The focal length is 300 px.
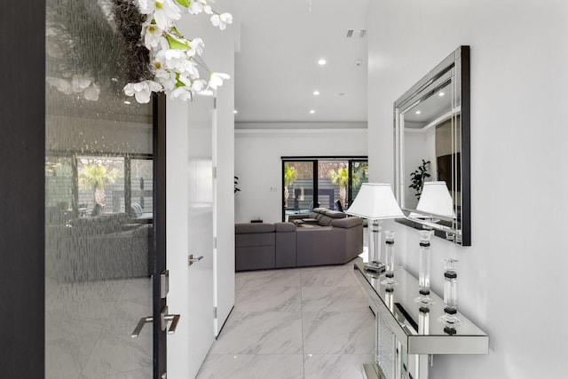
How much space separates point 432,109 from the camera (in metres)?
1.73

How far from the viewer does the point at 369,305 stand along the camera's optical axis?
3.26 metres

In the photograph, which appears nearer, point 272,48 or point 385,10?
point 385,10

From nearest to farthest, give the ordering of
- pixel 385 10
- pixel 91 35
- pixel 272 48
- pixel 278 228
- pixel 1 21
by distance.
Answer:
pixel 1 21, pixel 91 35, pixel 385 10, pixel 272 48, pixel 278 228

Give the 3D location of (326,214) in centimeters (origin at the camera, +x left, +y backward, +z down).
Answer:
(-96, -682, 57)

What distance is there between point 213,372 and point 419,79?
2465 millimetres

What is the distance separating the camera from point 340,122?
8.25 m

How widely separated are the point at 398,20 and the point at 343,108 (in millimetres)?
4792

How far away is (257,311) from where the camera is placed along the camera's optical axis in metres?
3.20

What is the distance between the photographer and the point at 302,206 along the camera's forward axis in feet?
29.5

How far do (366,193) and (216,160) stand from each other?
4.66 ft

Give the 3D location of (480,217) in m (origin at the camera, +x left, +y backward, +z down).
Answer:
(-0.85, -1.30, 0.12)

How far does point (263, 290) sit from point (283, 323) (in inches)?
38.6

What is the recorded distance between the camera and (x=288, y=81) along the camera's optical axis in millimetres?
5215

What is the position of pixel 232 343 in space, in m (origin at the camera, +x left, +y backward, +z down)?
(0.44, -2.54, 1.31)

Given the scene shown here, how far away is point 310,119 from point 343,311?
5.75m

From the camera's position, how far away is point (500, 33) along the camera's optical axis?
3.81 ft

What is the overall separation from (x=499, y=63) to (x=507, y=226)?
64 centimetres

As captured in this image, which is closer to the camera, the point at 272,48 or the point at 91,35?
the point at 91,35

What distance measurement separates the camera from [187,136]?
1.85 metres

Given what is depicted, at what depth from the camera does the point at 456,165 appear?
4.77ft

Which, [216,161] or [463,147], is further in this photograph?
[216,161]

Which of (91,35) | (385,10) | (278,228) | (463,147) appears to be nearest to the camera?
(91,35)
